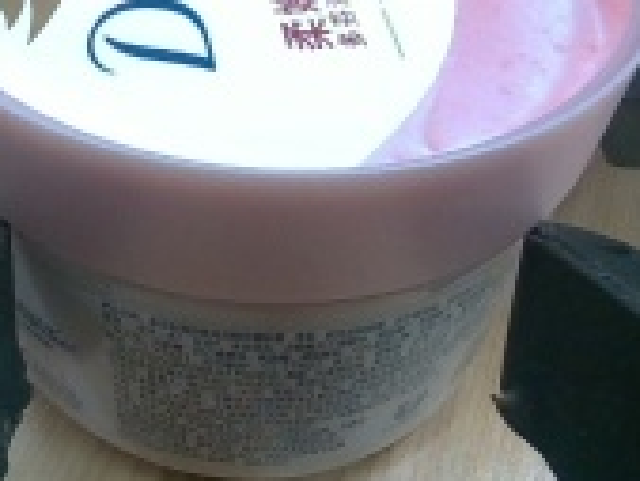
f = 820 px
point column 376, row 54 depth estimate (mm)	84
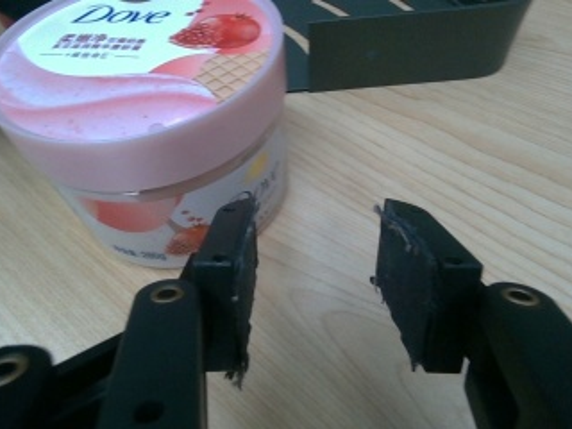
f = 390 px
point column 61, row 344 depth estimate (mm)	137
